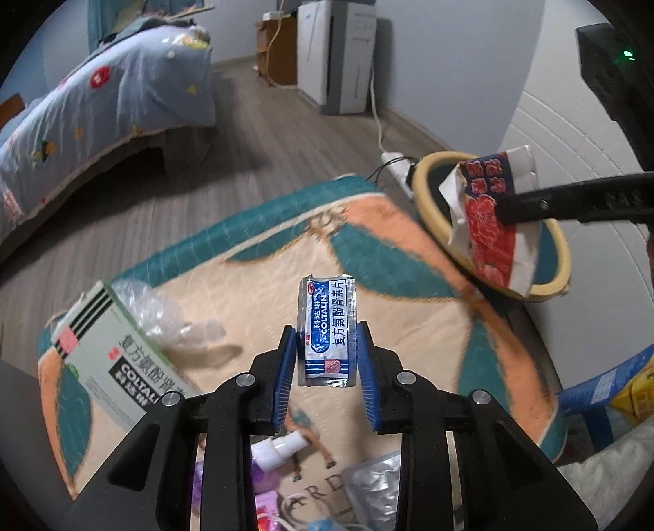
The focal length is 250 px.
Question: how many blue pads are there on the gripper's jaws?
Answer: there are two blue pads.

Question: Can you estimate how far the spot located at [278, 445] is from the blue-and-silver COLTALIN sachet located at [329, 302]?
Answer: 10.8 centimeters

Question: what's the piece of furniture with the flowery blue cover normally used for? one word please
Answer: sleeping

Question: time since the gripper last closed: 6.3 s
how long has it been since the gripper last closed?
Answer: it's been 6.3 s since the gripper last closed.

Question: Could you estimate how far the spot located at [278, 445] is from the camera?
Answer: 13.6 centimeters

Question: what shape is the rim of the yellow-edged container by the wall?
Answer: its rim is round.

